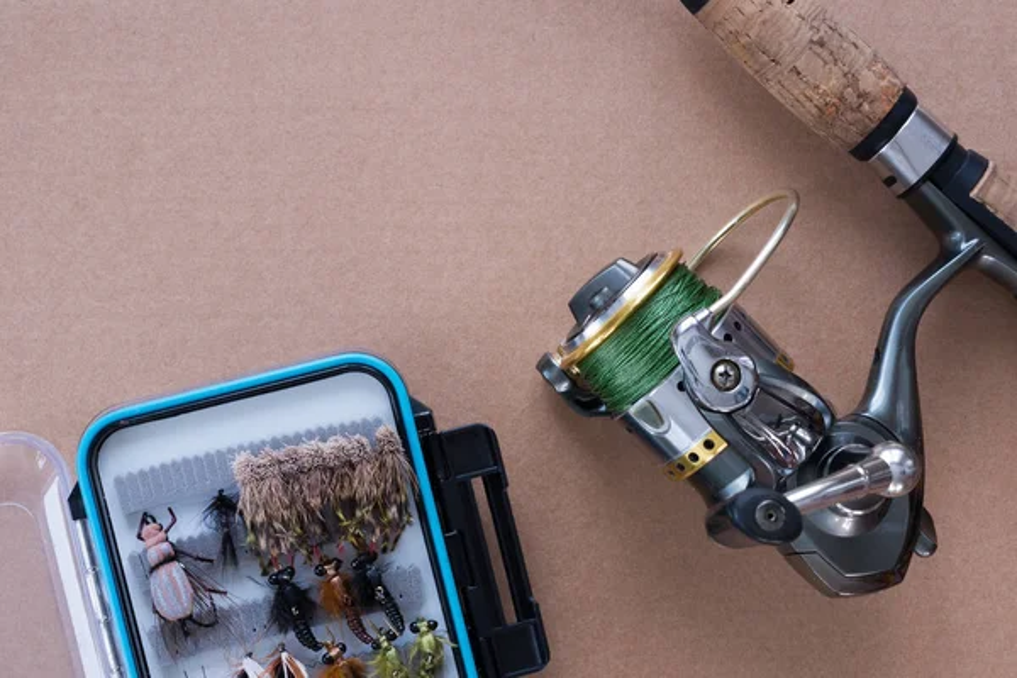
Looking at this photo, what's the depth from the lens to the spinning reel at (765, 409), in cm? The depth is 49.4 centimeters.
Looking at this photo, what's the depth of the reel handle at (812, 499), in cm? The depth is 46.2 centimeters.
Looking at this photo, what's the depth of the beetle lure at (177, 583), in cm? The depth is 48.2 centimeters.
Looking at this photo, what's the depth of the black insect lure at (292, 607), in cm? The depth is 48.9 centimeters.
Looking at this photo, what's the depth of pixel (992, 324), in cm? The depth is 55.2 centimeters.
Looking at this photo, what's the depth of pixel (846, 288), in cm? The depth is 54.8 centimeters.
